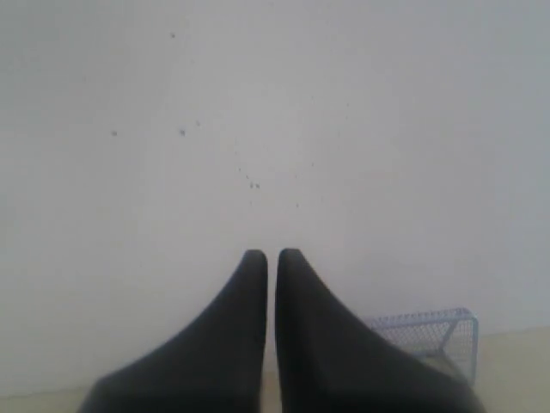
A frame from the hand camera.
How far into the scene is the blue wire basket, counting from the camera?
73.3 centimetres

